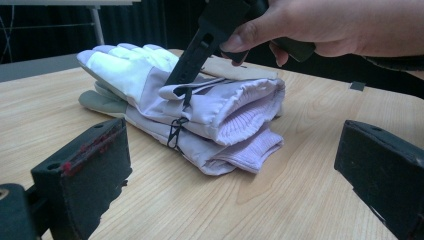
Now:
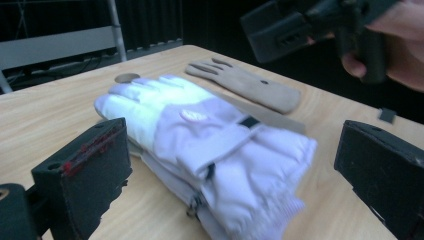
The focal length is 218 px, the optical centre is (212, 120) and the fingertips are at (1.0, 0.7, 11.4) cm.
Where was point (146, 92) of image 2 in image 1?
[133, 55]
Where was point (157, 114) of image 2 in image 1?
[146, 71]
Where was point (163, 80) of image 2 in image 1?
[149, 50]
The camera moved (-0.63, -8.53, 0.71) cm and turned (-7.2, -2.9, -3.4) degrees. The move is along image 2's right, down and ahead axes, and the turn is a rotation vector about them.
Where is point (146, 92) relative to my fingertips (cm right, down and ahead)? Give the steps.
In image 1: (133, 55)
Lens distortion: small
Without the rotation = (133, 55) rotated by (7.2, 2.9, 3.4) degrees = (147, 21)
Disparity in y = 21 - 92 = -71 px
Pixels from centre = 21 - 120 = -99 px
Depth = (focal length × move down - pixels from centre × move ahead) / disparity = (218 × (-8.53) - (-99) × 0.71) / (-71) = (-1859.54 - (-70.29)) / (-71) = -1789.25 / (-71) = 25.2 cm
Right of the camera = (x - centre x) × depth / focal length = (146 - 212) × 25.2 / 218 = -7.6 cm
Down from the camera = (y - centre y) × depth / focal length = (92 - 120) × 25.2 / 218 = -3.2 cm
From the fingertips = (right, down, depth) - fingertips = (-7.6, -3.2, 25.2) - (1.0, 0.7, 11.4) = (-8.6, -3.9, 13.8) cm
Would the fingertips close on that exact spot? no
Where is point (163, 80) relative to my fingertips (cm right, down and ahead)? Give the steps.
In image 1: (149, 50)
Lens distortion: small
Without the rotation = (149, 50) rotated by (7.2, 2.9, 3.4) degrees = (163, 16)
Disparity in y = 16 - 80 = -64 px
Pixels from centre = 16 - 120 = -104 px
Depth = (focal length × move down - pixels from centre × move ahead) / disparity = (218 × (-8.53) - (-104) × 0.71) / (-64) = (-1859.54 - (-73.84)) / (-64) = -1785.7 / (-64) = 27.9 cm
Right of the camera = (x - centre x) × depth / focal length = (163 - 212) × 27.9 / 218 = -6.3 cm
Down from the camera = (y - centre y) × depth / focal length = (80 - 120) × 27.9 / 218 = -5.1 cm
From the fingertips = (right, down, depth) - fingertips = (-6.3, -5.1, 27.9) - (1.0, 0.7, 11.4) = (-7.3, -5.8, 16.5) cm
Would the fingertips close on that exact spot? no
